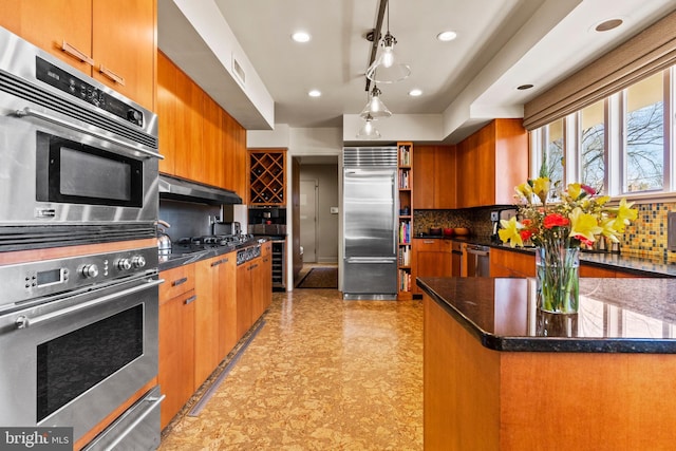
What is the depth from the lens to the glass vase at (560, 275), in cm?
90.5
